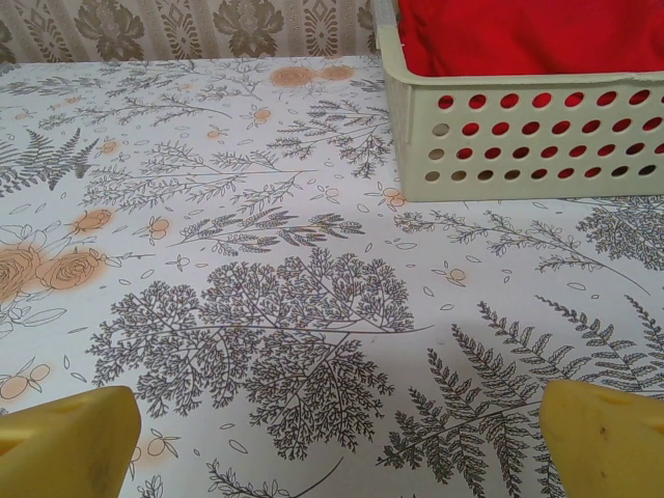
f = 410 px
(1) Would cropping away the right half of the photo leave the part of the basket at (519, 176) in it? Format: JSON
Solution: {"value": "no"}
(2) Drag the t-shirt at (519, 35) horizontally toward the nearest side edge of the frame. Which of its sides is at the front, left or right? Format: JSON
Solution: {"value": "right"}
(3) If this image were displayed mirrored, would the part of the t-shirt at (519, 35) show up on the left or right half? Format: JSON
Solution: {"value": "left"}
